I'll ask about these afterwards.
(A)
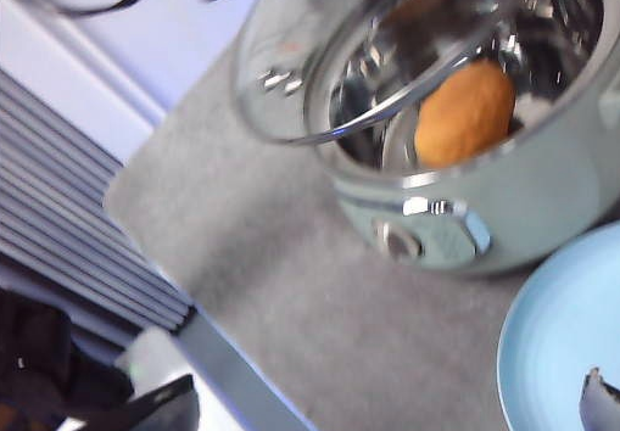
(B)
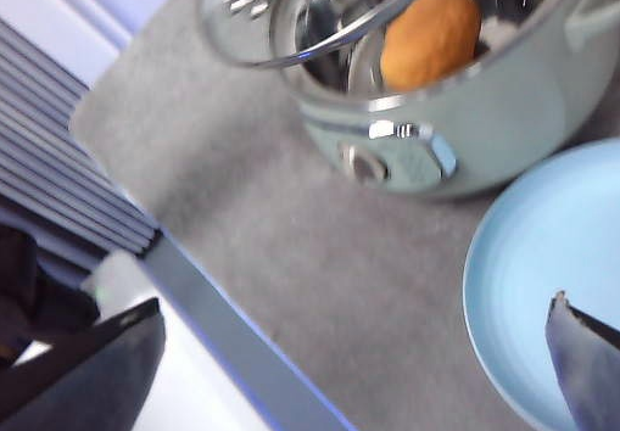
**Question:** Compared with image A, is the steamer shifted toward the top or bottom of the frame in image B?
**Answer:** top

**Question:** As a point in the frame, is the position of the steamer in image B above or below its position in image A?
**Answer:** above

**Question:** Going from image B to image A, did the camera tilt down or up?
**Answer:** up

